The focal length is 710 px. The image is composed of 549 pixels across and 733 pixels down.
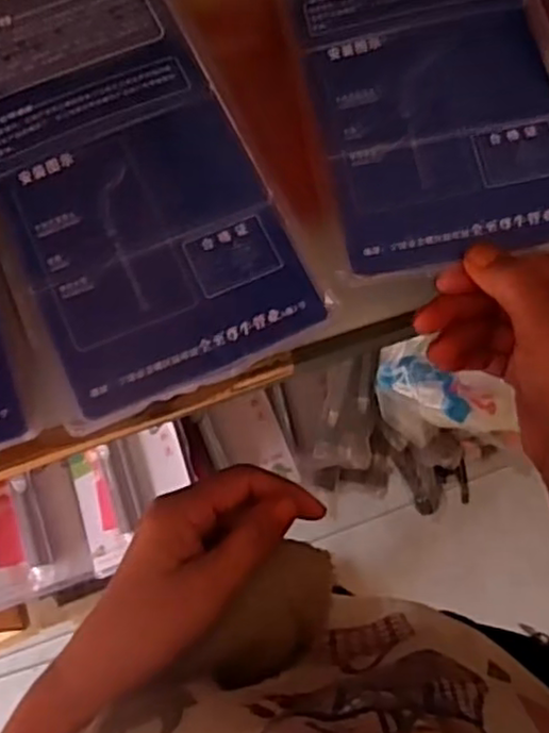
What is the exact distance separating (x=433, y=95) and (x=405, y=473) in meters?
0.559

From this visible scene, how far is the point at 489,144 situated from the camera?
15.18 inches

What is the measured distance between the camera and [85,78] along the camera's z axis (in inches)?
15.17

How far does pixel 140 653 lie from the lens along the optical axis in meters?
0.308

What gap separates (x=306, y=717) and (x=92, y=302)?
207 mm

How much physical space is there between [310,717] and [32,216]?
265mm

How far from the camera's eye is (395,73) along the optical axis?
1.309ft

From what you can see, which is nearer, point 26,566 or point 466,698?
point 466,698

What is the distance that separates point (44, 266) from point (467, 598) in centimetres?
130.1

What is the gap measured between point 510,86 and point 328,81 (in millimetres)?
98

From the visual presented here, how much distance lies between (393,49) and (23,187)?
21.8 centimetres

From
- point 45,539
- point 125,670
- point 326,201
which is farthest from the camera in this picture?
point 45,539

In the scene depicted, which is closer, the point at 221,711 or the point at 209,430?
the point at 221,711

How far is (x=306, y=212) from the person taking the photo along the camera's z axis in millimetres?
365

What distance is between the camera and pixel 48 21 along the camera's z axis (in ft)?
1.306

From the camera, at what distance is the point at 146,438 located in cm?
77.3

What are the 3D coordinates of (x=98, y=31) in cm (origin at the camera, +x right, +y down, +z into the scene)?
(-9.9, -18.8, 39.7)

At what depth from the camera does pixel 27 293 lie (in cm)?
34.1

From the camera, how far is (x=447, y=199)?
37.7 cm

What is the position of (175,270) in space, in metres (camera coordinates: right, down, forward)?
(-0.050, -0.048, 0.353)

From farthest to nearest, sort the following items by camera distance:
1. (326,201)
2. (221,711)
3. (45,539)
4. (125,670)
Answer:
(45,539)
(326,201)
(125,670)
(221,711)

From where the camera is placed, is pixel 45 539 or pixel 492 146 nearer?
pixel 492 146

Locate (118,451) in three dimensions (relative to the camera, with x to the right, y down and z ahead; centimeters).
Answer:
(-17.3, 9.4, 77.5)
